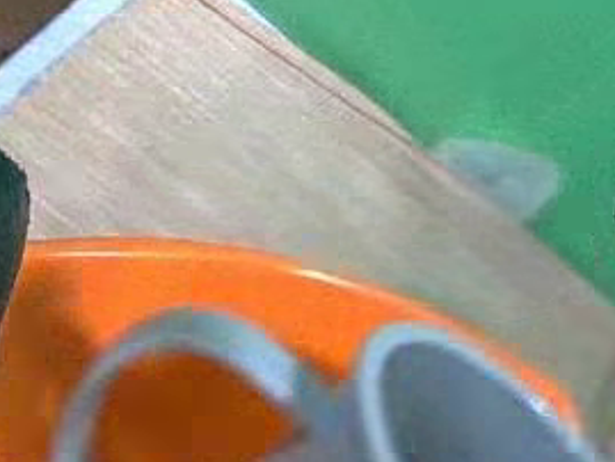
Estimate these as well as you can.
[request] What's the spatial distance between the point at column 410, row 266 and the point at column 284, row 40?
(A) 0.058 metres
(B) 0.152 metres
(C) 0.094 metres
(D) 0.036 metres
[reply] C
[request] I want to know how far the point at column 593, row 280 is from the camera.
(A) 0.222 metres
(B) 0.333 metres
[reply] B
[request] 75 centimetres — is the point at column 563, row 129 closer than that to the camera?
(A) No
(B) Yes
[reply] B
